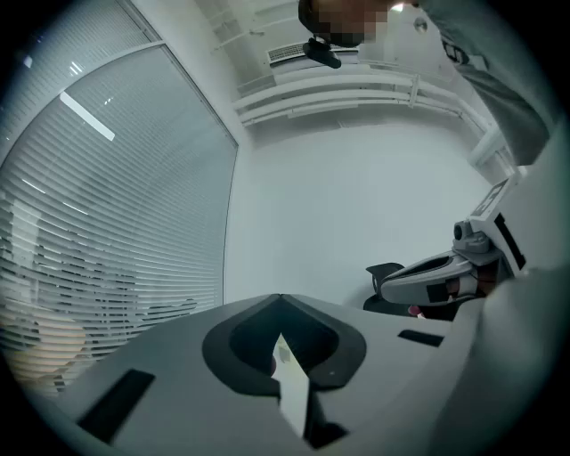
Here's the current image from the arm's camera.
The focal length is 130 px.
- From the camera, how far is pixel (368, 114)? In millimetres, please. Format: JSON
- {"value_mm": 1358}
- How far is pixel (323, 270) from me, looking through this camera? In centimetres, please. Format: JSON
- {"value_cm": 91.8}
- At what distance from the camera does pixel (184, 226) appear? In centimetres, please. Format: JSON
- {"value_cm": 59.1}
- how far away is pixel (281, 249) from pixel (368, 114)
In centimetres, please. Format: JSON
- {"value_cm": 216.1}
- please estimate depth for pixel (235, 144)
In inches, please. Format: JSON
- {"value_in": 45.8}
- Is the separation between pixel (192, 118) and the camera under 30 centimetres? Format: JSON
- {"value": false}
